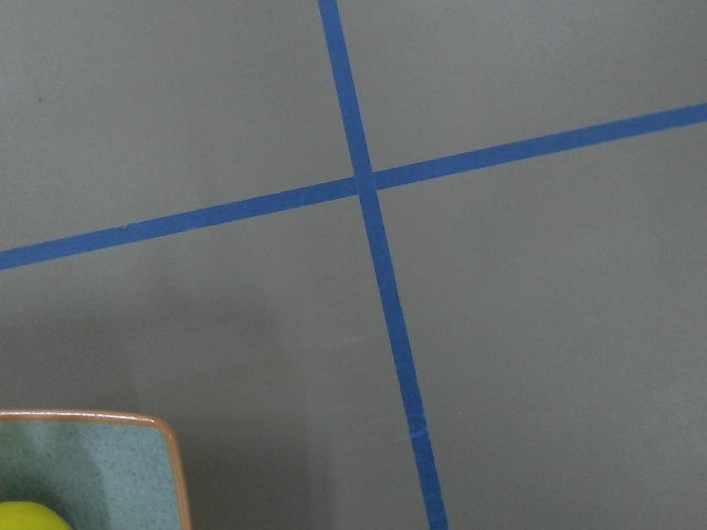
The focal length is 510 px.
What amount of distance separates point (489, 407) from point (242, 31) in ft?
0.808

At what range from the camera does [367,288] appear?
0.916 feet

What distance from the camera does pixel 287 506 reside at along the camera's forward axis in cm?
27.6

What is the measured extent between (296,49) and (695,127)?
0.223 metres

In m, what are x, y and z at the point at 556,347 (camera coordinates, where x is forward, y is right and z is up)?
(0.278, 0.110, -0.043)

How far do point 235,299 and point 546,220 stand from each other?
174 mm

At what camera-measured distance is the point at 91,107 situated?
11.11 inches

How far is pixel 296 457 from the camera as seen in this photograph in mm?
277

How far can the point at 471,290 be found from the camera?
0.279 m

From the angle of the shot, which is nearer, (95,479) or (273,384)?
(95,479)

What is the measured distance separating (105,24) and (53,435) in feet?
0.710

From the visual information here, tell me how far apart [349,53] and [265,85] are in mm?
49

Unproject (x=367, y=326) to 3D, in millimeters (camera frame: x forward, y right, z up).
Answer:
(279, 7, -32)

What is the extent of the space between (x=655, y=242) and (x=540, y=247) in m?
0.063

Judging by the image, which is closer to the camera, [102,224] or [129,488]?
[129,488]

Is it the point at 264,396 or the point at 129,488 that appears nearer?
the point at 129,488

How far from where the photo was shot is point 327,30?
282 mm

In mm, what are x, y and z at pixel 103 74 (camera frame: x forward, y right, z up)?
(282, -138, 107)

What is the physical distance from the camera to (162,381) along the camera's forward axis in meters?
0.279

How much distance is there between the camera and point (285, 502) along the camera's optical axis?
0.276 m

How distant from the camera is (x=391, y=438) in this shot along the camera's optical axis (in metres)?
0.277
